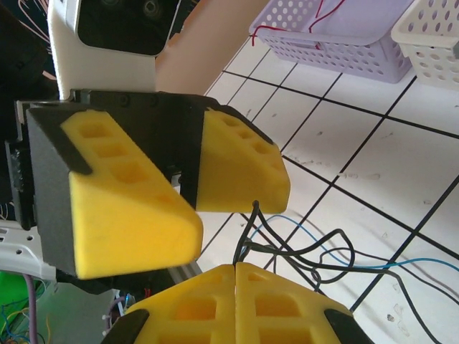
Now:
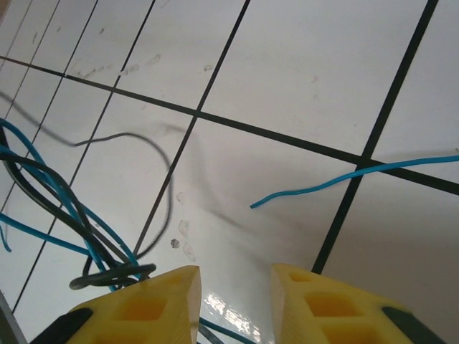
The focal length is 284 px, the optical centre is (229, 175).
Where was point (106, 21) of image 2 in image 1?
[325, 128]
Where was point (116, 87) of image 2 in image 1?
[335, 183]
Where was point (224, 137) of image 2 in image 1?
[440, 259]
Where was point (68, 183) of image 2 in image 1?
[284, 239]
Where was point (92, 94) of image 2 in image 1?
[309, 179]
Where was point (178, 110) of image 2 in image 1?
[396, 223]
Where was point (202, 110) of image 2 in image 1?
[420, 231]
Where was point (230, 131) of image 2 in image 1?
[446, 256]
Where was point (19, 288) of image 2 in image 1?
hidden
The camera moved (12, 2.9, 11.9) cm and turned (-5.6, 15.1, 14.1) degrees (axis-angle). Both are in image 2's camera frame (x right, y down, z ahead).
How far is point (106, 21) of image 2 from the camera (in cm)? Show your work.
Same point in image 1: (325, 128)
Lens distortion: small
With the camera's turn undone = (325, 128) rotated by (5.6, -15.1, -14.1) degrees = (232, 89)
Shift in x = 232 - 106 = 126 px
Pixels from centre = 232 - 229 = 3 px
Depth = (focal length * move right - pixels from centre * move ahead) / shift = (284 * 12 - 3 * 11.9) / 126 = (3408 - 35.7) / 126 = 3372.3 / 126 = 26.8 cm
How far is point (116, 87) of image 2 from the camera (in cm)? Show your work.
Same point in image 1: (335, 183)
Lens distortion: small
With the camera's turn undone = (335, 183) rotated by (5.6, -15.1, -14.1) degrees = (252, 140)
Shift in x = 252 - 116 = 136 px
Pixels from centre = 252 - 229 = 23 px
Depth = (focal length * move right - pixels from centre * move ahead) / shift = (284 * 12 - 23 * 11.9) / 136 = (3408 - 273.7) / 136 = 3134.3 / 136 = 23.0 cm
